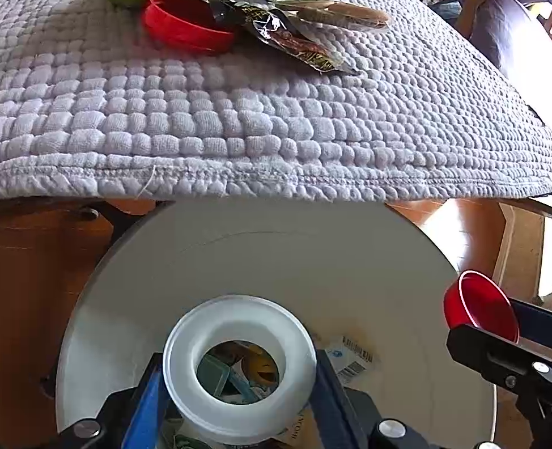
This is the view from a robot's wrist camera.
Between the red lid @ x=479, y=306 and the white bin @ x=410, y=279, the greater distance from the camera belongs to the white bin.
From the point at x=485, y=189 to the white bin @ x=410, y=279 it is 11.3cm.
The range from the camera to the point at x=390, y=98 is 17.8cm.
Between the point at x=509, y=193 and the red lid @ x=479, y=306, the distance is 7.4cm.
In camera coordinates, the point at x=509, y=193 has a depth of 17.9cm.
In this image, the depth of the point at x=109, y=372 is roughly 16.5cm.
